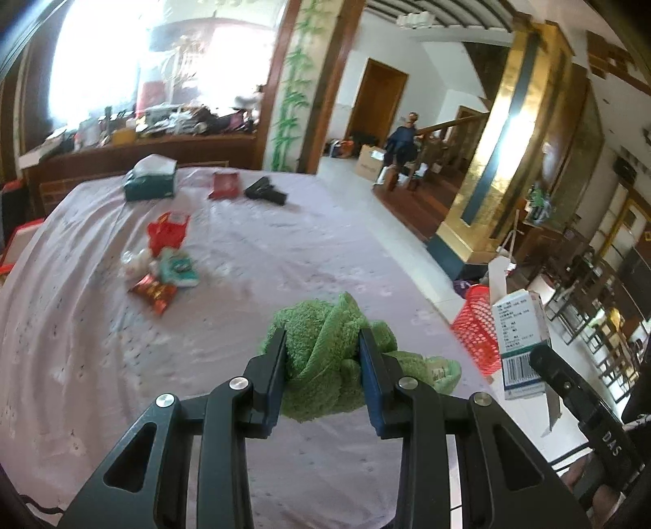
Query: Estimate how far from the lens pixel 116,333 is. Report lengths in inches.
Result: 9.9 inches.
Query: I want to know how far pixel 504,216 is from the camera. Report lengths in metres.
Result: 1.666 metres.
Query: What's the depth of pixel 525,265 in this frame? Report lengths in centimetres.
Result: 264.4 centimetres.
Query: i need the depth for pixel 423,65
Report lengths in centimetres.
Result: 360.1 centimetres.
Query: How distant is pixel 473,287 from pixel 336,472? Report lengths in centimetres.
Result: 46.8 centimetres.
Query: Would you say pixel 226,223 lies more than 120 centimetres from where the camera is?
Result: No.
